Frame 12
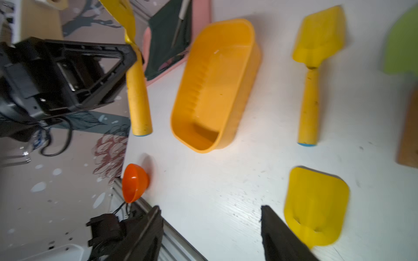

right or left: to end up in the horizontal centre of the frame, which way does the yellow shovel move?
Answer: Left
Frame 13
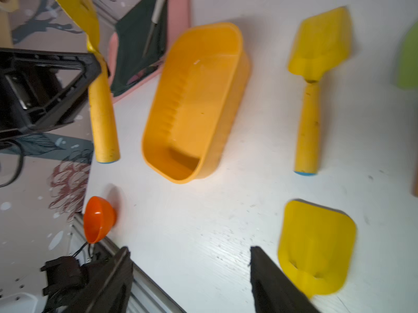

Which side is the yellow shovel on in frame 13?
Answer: Right
